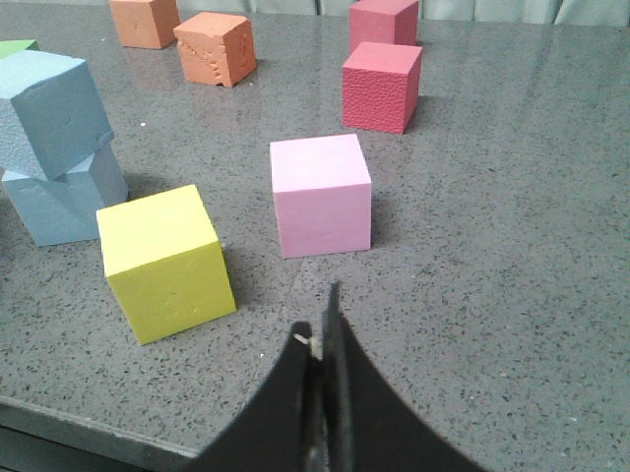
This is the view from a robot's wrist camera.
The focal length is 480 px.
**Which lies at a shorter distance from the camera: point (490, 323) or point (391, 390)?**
Point (391, 390) is closer.

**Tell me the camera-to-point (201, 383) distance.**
10.6in from the camera.

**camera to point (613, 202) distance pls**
14.5in from the camera.

